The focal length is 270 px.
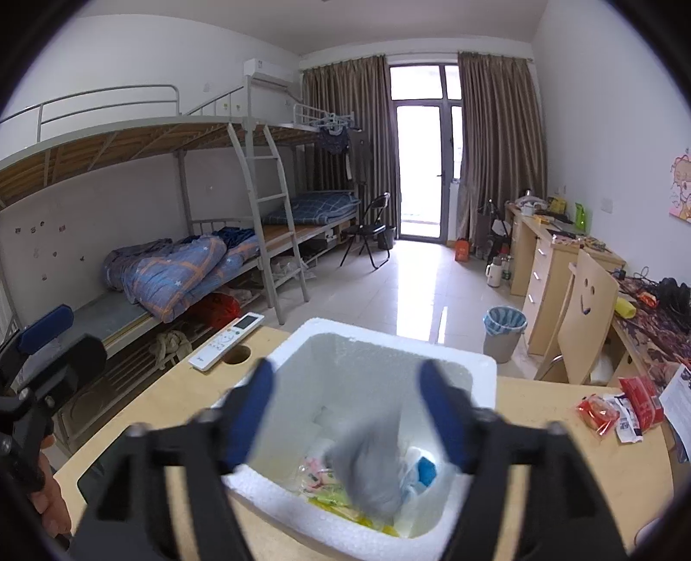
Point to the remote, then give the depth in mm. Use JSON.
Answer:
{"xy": [227, 340], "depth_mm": 467}

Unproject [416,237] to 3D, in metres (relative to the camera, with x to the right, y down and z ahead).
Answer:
(0.986, -0.782, 3.555)

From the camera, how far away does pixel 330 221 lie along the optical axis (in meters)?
2.940

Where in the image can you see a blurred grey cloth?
(371, 465)

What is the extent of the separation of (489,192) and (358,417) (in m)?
3.320

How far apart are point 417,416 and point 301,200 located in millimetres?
3414

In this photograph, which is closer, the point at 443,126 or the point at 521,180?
the point at 521,180

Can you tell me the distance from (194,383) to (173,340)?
4.392 ft

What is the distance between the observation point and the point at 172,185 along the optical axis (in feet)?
6.335

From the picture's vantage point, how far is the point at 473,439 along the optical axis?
65 mm

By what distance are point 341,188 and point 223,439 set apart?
12.587 feet

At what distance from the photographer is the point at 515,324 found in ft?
4.377

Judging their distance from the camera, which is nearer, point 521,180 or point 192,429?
point 192,429

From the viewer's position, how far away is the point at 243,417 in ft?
0.245

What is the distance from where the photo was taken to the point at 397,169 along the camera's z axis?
3206mm

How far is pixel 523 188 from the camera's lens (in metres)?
2.532

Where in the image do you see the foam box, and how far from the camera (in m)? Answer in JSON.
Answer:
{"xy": [345, 340], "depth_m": 0.232}

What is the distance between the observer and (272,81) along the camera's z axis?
8.138 ft

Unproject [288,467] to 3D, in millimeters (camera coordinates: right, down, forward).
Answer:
(-59, 179, 226)

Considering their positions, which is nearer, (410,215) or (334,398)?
(334,398)
